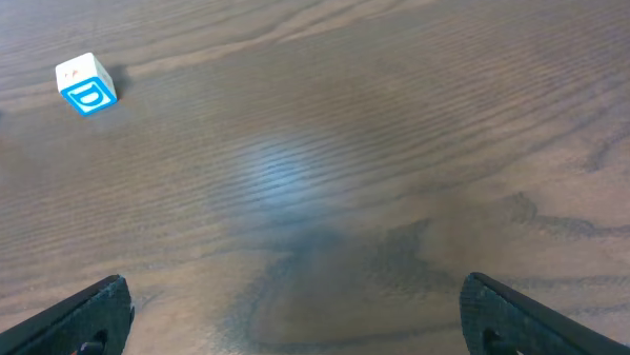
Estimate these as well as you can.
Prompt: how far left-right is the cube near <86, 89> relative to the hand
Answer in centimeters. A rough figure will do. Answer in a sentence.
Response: With respect to the gripper tips, the lateral displacement of the cube near <86, 89> is 15 cm left.

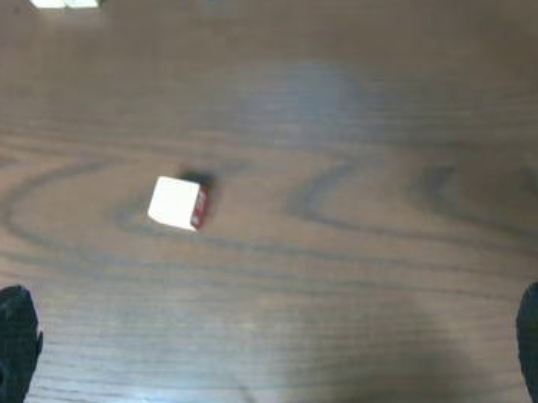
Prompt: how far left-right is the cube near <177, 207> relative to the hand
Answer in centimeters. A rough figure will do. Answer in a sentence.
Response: With respect to the gripper tips, the lateral displacement of the cube near <177, 207> is 7 cm left.

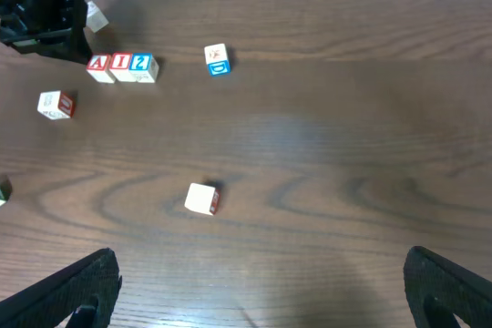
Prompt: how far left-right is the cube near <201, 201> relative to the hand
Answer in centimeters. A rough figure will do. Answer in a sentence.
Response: With respect to the gripper tips, the lateral displacement of the cube near <201, 201> is 7 cm left.

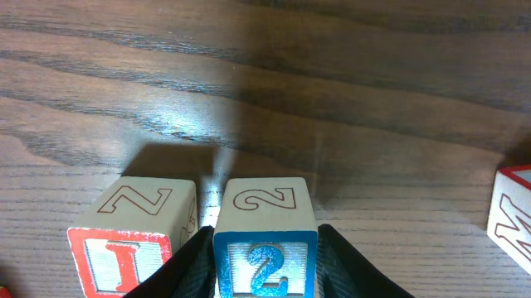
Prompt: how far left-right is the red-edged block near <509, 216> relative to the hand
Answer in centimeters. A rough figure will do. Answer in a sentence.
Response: With respect to the gripper tips, the lateral displacement of the red-edged block near <509, 216> is 9 cm right.

